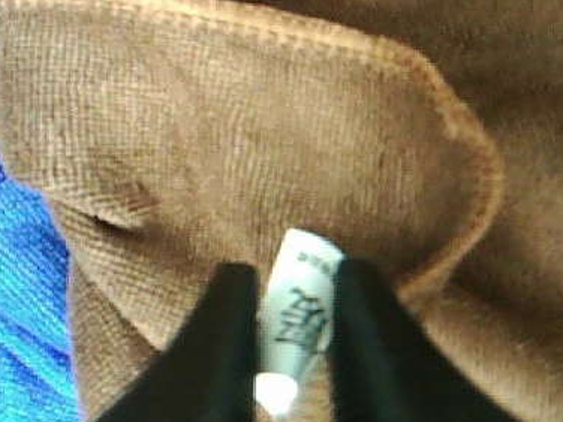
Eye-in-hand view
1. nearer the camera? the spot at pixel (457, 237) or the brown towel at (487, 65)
The spot at pixel (457, 237), I think.
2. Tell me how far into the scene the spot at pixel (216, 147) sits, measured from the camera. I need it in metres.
Depth: 0.129 m.
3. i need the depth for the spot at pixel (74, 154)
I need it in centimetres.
Approximately 13.2 cm.
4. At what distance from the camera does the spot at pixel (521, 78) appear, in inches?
I'd estimate 5.7 in.
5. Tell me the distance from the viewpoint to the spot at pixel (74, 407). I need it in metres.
I'd say 0.168 m.
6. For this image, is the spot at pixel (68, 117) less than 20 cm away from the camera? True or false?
True
